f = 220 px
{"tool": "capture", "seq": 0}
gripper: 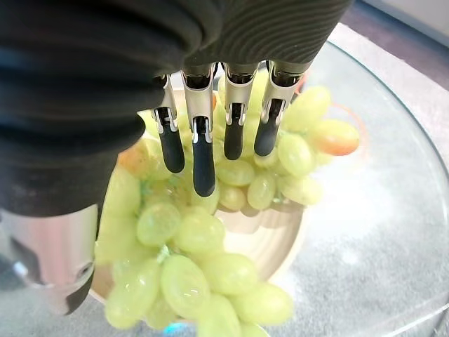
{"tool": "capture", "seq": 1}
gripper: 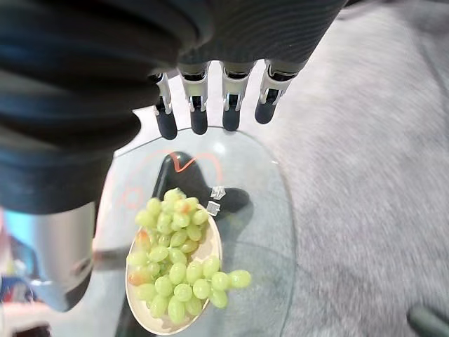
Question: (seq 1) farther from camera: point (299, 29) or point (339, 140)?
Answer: Point (339, 140)

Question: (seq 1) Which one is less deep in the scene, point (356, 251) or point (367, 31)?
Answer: Point (356, 251)

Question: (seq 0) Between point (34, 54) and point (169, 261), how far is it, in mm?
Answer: Roughly 101 millimeters

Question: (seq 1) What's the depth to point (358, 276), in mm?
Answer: Roughly 546 millimeters

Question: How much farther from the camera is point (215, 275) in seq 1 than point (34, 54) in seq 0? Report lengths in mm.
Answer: 202 millimeters

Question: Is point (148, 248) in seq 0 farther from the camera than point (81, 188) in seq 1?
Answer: Yes

